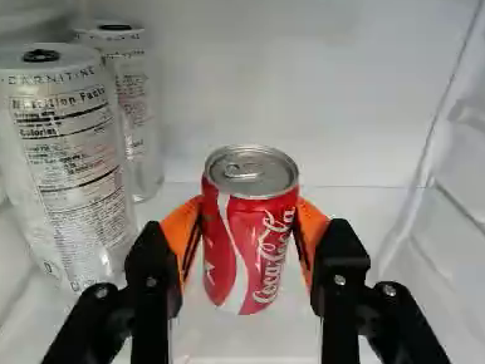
(1) If you cropped rows off the top of the photo one at a time, which of the silver can at (40, 97) or the red can at (248, 262) would disappear first? Format: JSON
Solution: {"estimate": "the silver can"}
(2) If the image centre were the origin and the x-axis pointed left, would the fridge at (406, 18)'s x value be positive or negative? Format: JSON
Solution: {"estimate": "negative"}
(3) In an upside-down mirrored copy of this picture, flipped only top to bottom, which half holds the fridge at (406, 18): right or left? Format: JSON
Solution: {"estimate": "right"}
(4) Looking at the front of a transparency of this image, is the red can at (248, 262) on the left or right of the silver can at (40, 97)? Format: JSON
Solution: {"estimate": "right"}
(5) If a vertical crop line were drawn between the silver can at (40, 97) and the red can at (248, 262), which side, right or left, should you keep to retain the silver can at (40, 97)? Format: JSON
Solution: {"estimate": "left"}
